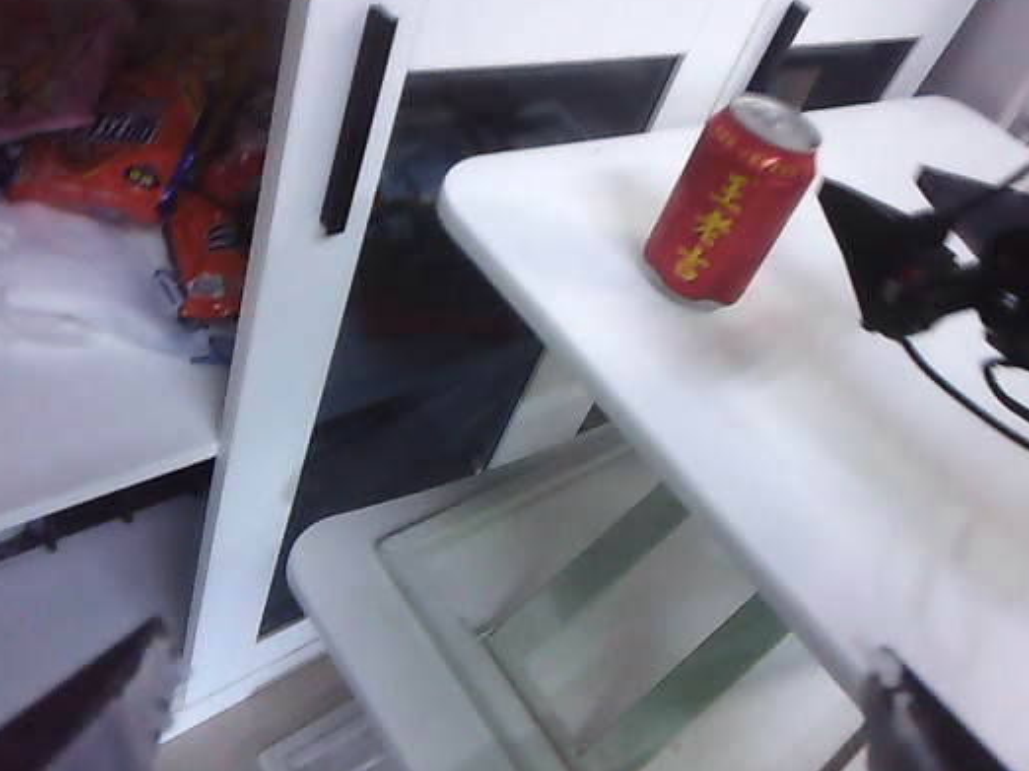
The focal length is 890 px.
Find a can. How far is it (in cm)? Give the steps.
Location: (732, 204)
Endpoints: (684, 300), (784, 103)
Apparent span = √((784 - 684)² + (300 - 103)²) = 221 px
Actual span ≈ 12.1 cm
Distance = focal length × actual span / apparent span = 890 × 12.1 / 221 = 48.7 cm
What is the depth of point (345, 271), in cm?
59.9
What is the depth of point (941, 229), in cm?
37.8
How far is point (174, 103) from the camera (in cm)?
72.8
